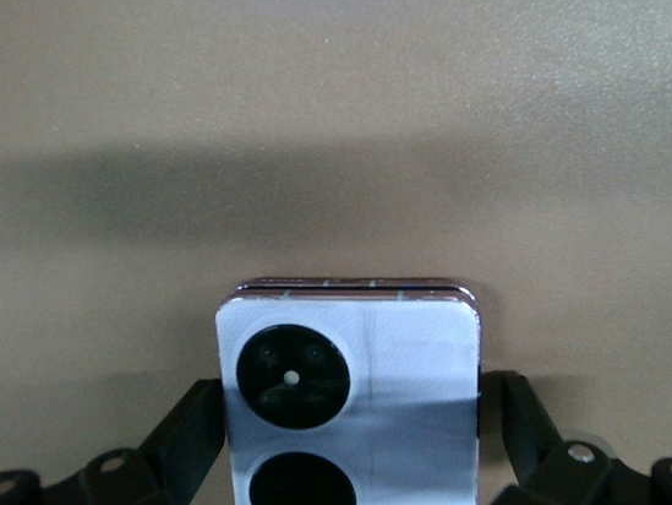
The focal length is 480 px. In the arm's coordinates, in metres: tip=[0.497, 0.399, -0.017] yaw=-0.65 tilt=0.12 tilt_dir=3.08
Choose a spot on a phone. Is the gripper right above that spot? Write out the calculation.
Phone: at (351, 375)
Going straight down, the gripper lands at: (363, 385)
Error right in the picture ≈ 0.002 m
Error up in the picture ≈ 0.022 m
Picture right, in the arm's axes = (cos(yaw), sin(yaw)) = (cos(-0.65), sin(-0.65)) = (0.796, -0.605)
Picture up, in the arm's axes = (-sin(yaw), cos(yaw)) = (0.605, 0.796)
Move = error right × picture right + error up × picture up = 0.002 × (0.796, -0.605) + 0.022 × (0.605, 0.796) = (0.015, 0.016) m
New position = tip + move = (0.497, 0.399) + (0.015, 0.016) = (0.512, 0.415) m
Length of the move = √(0.015² + 0.016²) = 0.022 m
Lined up (within 0.02 m)? 0.022 ≥ 0.02, so no
